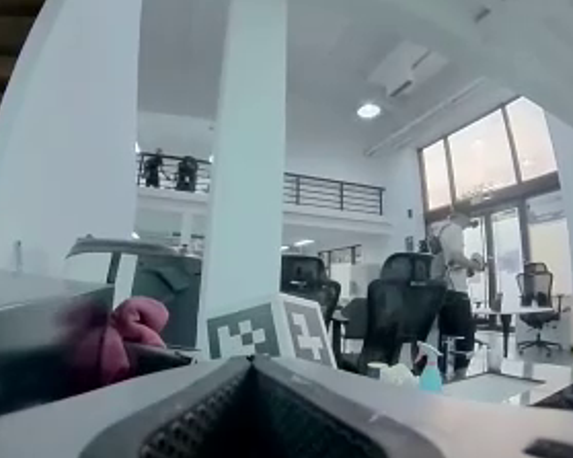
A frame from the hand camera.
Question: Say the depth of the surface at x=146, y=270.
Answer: 118.4 cm

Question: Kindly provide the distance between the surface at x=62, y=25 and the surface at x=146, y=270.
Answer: 119.3 cm

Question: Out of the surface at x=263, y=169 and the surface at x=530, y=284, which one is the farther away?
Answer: The surface at x=530, y=284

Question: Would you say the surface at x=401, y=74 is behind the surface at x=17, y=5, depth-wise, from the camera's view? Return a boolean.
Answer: True

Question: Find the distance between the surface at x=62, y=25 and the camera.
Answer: 102.1 cm

